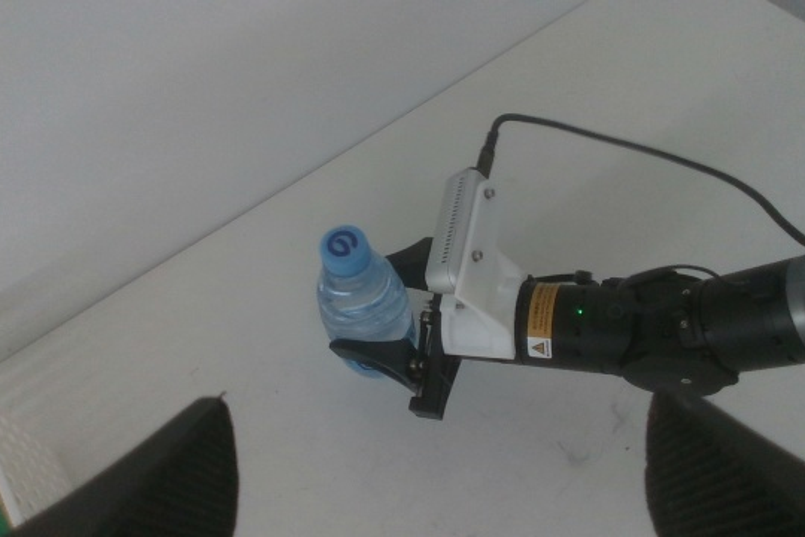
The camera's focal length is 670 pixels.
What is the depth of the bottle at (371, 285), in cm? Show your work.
True size ≈ 6.2 cm
Edge pixels: (318, 285), (403, 285)
Size in pixels = 403 - 318 = 85 px
Distance = focal length * true size / size in pixels = 670 * 6.2 / 85 = 48.9 cm
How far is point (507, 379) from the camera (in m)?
0.56
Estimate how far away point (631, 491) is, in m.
0.50
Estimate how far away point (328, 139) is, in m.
0.67
